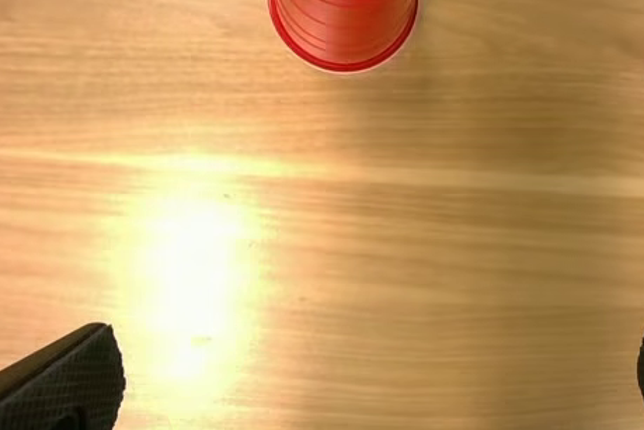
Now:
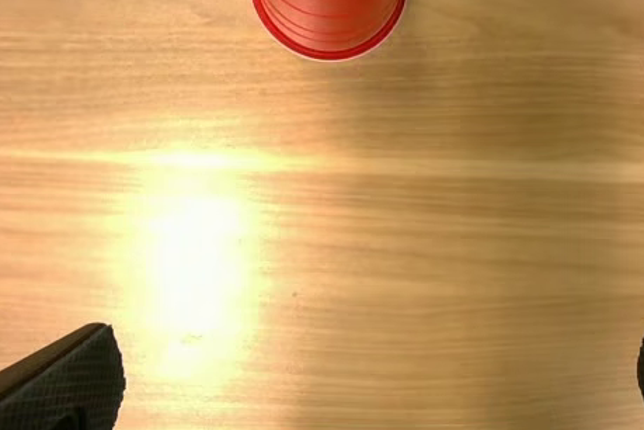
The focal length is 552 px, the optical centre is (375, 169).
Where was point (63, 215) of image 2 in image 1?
[79, 216]
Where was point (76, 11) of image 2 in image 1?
[101, 20]
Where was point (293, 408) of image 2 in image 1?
[298, 412]
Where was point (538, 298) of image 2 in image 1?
[540, 309]
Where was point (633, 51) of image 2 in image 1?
[634, 69]
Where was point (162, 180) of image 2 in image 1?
[176, 184]
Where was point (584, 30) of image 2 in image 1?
[587, 49]
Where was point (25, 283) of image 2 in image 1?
[39, 281]
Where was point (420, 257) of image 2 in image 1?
[425, 266]
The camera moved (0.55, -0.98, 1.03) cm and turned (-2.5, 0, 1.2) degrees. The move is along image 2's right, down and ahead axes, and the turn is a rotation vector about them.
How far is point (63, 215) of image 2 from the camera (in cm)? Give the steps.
Same point in image 1: (79, 216)
Lens distortion: small
Without the rotation = (79, 216) rotated by (2.5, 0, -1.2) degrees = (81, 198)
Shift in x = 81 − 63 = 18 px
Pixels from centre = 81 − 375 = -294 px
Depth = (focal length × move right − pixels from centre × move ahead) / shift = (552 × 0.55 − (-294) × 1.03) / 18 = (303.6 − (-302.82)) / 18 = 606.42 / 18 = 33.7 cm
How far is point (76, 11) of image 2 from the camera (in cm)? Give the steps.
Same point in image 1: (101, 20)
Lens distortion: small
Without the rotation = (101, 20) rotated by (2.5, 0, -1.2) degrees = (94, 0)
Shift in x = 94 − 76 = 18 px
Pixels from centre = 94 − 375 = -281 px
Depth = (focal length × move right − pixels from centre × move ahead) / shift = (552 × 0.55 − (-281) × 1.03) / 18 = (303.6 − (-289.43)) / 18 = 593.03 / 18 = 32.9 cm
